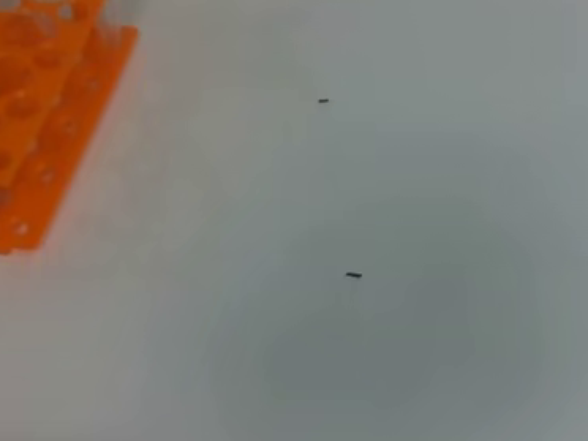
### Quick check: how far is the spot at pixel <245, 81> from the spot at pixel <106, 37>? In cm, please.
about 8 cm

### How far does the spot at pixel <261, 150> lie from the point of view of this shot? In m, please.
about 0.52 m

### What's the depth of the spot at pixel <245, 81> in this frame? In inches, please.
about 22 in

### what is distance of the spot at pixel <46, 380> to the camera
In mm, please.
about 434 mm

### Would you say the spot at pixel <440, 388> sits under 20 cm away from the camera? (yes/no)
no

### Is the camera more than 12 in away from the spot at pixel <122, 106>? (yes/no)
yes

